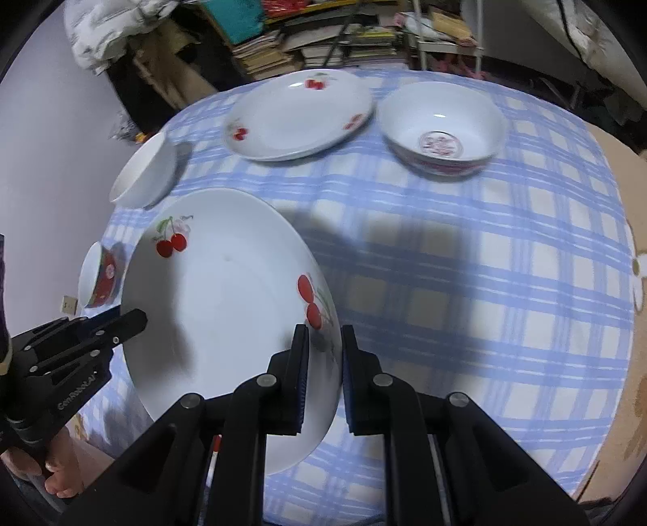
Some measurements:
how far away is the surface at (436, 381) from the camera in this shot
0.158 m
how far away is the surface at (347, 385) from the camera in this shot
0.085 m
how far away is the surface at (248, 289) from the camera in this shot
0.151 m
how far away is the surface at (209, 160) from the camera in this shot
0.303 m
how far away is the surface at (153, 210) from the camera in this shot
0.315 m
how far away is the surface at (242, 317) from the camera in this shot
0.150 m
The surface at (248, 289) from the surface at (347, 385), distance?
0.092 m
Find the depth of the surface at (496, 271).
0.163 m
